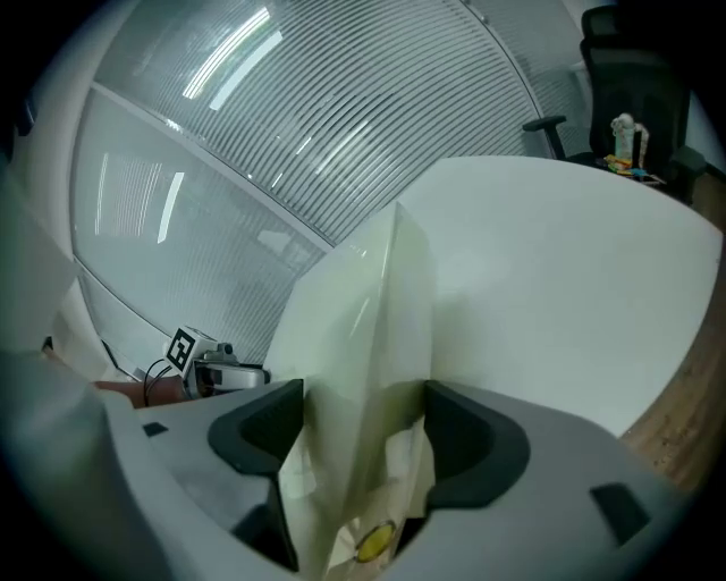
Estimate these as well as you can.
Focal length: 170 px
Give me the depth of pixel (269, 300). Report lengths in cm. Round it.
66 centimeters
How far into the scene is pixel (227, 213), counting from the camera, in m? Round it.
0.44 meters
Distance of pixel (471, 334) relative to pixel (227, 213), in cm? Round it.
69 centimeters
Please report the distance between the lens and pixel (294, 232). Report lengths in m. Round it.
0.53 meters
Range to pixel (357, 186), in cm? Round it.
48 centimeters
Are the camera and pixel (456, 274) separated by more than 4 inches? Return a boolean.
True
